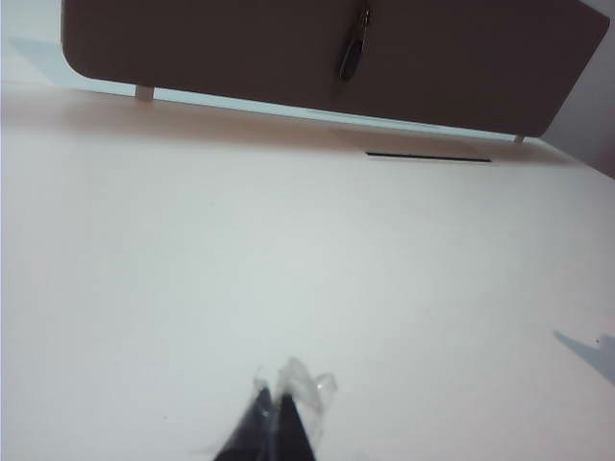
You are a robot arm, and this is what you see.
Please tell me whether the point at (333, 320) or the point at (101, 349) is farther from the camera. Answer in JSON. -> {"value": "point at (333, 320)"}
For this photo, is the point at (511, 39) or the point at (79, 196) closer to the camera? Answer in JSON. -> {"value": "point at (79, 196)"}
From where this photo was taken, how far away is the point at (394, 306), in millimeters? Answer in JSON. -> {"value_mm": 386}
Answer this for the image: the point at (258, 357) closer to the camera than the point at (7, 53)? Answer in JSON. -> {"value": true}
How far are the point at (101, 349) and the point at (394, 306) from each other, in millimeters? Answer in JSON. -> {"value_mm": 234}
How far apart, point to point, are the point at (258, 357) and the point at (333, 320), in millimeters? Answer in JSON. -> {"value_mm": 77}
